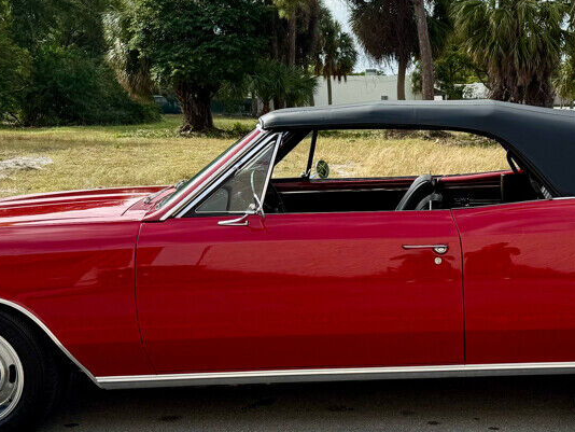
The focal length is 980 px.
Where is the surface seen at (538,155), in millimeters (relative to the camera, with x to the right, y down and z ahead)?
(1109, -268, 4217)

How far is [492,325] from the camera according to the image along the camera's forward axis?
4.00 meters

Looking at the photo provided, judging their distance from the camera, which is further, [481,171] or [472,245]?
[481,171]

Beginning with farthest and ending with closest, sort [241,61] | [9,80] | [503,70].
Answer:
[9,80], [241,61], [503,70]

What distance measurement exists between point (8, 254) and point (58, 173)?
16047 mm

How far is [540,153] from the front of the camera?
4216 mm

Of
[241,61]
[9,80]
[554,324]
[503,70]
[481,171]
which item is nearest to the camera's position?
[554,324]

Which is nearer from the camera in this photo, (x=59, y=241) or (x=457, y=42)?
(x=59, y=241)

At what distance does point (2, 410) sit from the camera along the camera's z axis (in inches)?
176

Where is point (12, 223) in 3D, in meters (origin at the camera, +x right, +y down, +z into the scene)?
(-1.19, 0.04, 4.53)

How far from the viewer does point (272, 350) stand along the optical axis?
4161mm

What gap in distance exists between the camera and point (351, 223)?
161 inches

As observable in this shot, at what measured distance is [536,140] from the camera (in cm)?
425

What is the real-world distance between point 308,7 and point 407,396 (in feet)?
115

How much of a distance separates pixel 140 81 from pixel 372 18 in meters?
9.65

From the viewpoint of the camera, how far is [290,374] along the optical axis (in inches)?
166

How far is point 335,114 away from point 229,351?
1.14 metres

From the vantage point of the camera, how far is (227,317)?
414 centimetres

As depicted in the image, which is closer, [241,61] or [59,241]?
[59,241]

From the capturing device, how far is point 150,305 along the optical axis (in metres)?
4.19

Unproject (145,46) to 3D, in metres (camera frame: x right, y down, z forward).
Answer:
(-5.15, -6.27, 37.58)

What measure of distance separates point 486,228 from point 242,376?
1222 mm

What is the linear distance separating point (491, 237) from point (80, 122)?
155ft
